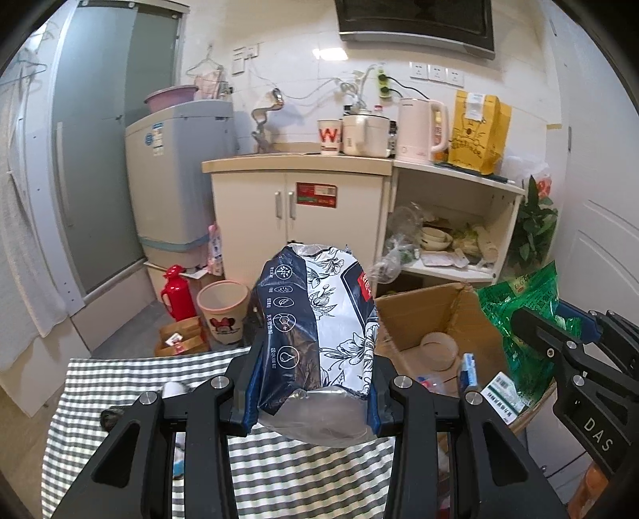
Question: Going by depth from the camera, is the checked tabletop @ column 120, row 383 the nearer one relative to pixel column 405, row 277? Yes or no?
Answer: yes

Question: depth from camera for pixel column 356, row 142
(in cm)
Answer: 69.1 cm

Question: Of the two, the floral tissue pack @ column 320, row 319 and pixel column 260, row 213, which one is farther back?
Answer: pixel column 260, row 213

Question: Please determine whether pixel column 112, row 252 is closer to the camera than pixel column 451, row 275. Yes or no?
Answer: no

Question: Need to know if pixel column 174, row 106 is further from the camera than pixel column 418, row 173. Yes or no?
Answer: no

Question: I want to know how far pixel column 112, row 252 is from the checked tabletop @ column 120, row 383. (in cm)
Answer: 107.8 cm

